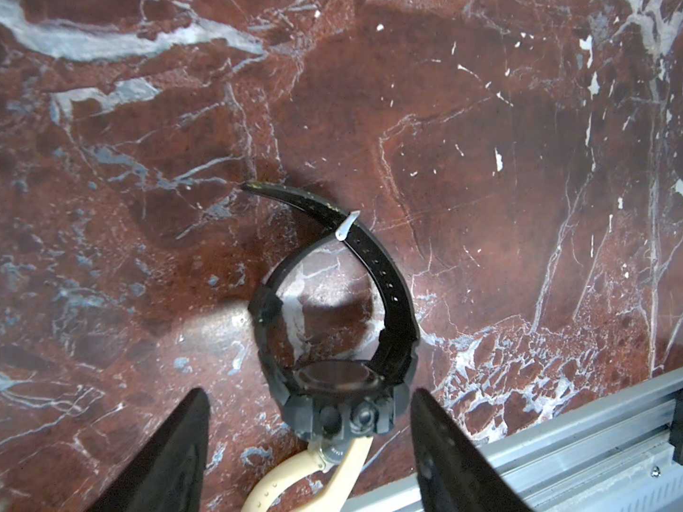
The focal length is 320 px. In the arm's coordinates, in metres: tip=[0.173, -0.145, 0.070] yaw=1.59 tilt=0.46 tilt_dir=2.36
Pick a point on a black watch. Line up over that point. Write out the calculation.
Black watch: at (335, 402)
Where the gripper would land: (269, 319)
Gap right in the image ~ 0.015 m
Gap up in the image ~ -0.014 m
Image right, in the arm's axes = (cos(yaw), sin(yaw)) = (cos(1.59), sin(1.59)) = (-0.019, 1.000)
Image up, in the arm's axes = (-sin(yaw), cos(yaw)) = (-1.000, -0.019)
Move = gap right * image right + gap up * image up = 0.015 * (-0.019, 1.000) + (-0.014) * (-1.000, -0.019) = (0.014, 0.015) m
Target = tip + move = (0.173, -0.145) + (0.014, 0.015) = (0.187, -0.130) m
Distance to move = sqrt(0.014**2 + 0.015**2) = 0.021 m
Lined up to begin with (within 0.02 m)? 0.021 >= 0.02, so no
